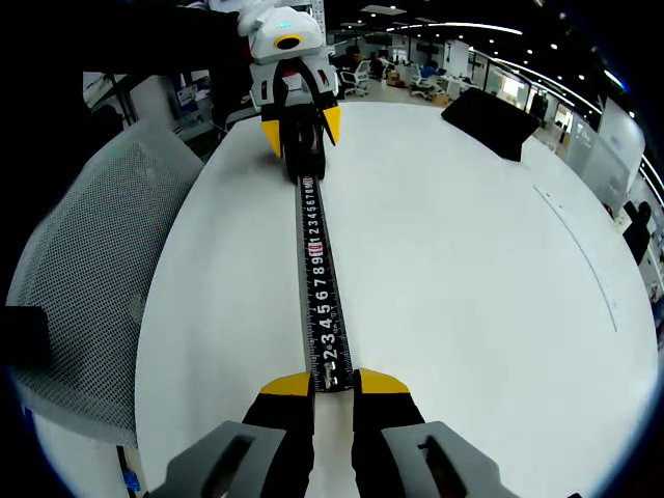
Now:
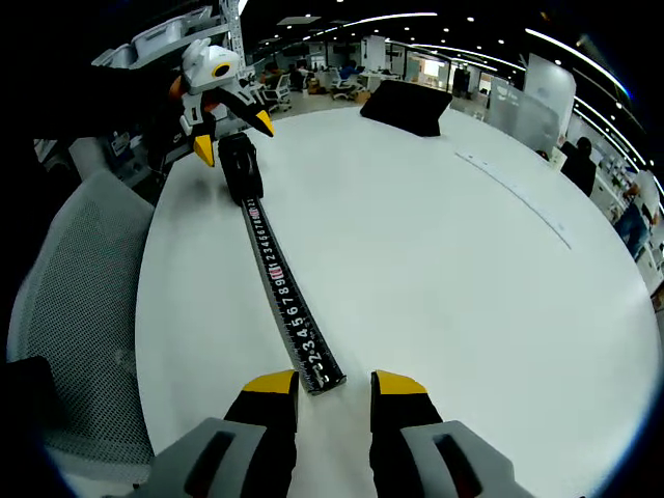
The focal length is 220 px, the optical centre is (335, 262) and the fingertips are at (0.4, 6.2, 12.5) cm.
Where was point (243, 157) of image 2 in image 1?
[307, 129]
